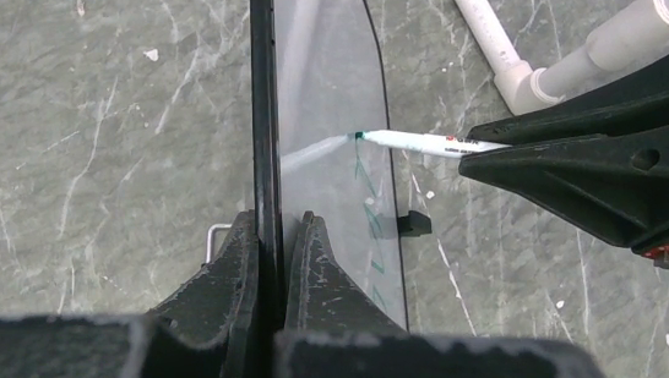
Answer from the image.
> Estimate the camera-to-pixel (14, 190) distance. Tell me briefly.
The estimated depth of pixel (14, 190) from the camera is 14.7 inches.
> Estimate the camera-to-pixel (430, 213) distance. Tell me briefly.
The estimated depth of pixel (430, 213) from the camera is 17.7 inches.
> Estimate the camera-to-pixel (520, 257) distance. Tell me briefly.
The estimated depth of pixel (520, 257) from the camera is 18.1 inches.
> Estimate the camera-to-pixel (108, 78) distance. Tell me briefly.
The estimated depth of pixel (108, 78) from the camera is 16.1 inches.
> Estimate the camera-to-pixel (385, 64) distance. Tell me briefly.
The estimated depth of pixel (385, 64) from the camera is 18.7 inches.
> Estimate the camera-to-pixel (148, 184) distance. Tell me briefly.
The estimated depth of pixel (148, 184) from the camera is 15.7 inches.
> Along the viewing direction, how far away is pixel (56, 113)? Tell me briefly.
The camera is separated from pixel (56, 113) by 15.5 inches.
